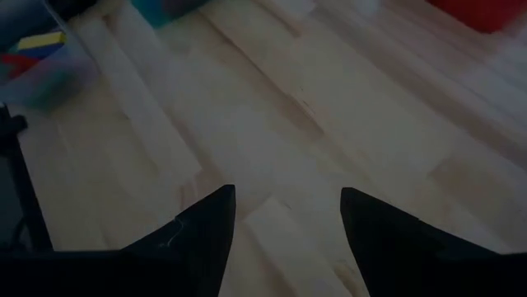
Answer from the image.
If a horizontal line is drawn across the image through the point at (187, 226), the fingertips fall above it.
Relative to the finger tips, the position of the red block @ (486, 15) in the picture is higher.
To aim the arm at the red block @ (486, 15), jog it 25.3 centimetres to the right and 9.5 centimetres up.
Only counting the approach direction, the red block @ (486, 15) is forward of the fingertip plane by 26.0 centimetres.
